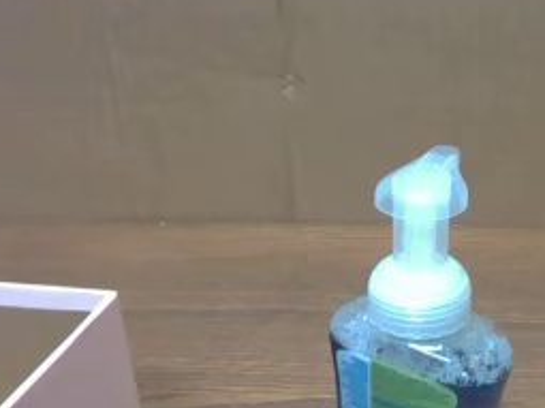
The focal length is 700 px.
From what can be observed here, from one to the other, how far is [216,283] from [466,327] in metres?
0.303

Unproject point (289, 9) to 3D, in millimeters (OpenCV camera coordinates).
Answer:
(17, -156, 576)

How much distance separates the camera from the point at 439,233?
10.36 inches

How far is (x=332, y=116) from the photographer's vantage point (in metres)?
0.602

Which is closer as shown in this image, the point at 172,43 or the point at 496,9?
the point at 496,9

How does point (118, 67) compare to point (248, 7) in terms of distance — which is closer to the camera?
point (248, 7)

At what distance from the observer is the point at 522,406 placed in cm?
37.6

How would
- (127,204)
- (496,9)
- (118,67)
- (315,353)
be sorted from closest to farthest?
(315,353) → (496,9) → (118,67) → (127,204)

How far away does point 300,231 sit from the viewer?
627 millimetres

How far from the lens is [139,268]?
0.587 m

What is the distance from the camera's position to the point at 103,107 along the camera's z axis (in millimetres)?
641

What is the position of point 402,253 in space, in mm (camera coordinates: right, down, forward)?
(52, 19, 269)

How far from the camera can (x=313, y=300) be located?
0.513 metres

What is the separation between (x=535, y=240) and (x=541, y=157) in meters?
0.073

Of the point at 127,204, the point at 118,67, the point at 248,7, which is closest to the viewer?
the point at 248,7

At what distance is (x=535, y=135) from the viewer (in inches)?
22.45

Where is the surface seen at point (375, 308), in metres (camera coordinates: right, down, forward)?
(0.042, 0.043, 0.278)

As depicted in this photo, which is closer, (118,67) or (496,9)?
(496,9)

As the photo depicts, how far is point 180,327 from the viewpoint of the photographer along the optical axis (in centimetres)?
49.4

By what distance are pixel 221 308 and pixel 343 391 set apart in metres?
0.221

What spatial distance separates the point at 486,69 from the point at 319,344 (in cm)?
27.1

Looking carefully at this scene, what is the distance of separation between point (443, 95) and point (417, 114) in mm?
27

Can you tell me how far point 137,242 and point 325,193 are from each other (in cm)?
16.9
